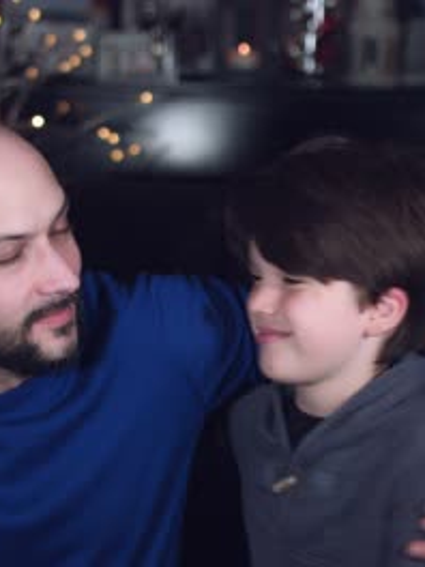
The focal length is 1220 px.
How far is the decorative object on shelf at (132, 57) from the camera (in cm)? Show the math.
Edge pixels: (96, 56), (176, 59)
Real span ≈ 20.2 cm
Apparent span = √((176 - 96)² + (59 - 56)²) = 80 px
Depth = focal length × real span / apparent span = 1220 × 20.2 / 80 = 308.1 cm
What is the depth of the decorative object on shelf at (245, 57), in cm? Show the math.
Edge pixels: (226, 55), (260, 55)
Real span ≈ 8.9 cm
Apparent span = 260 - 226 = 34 px
Depth = focal length × real span / apparent span = 1220 × 8.9 / 34 = 319.4 cm
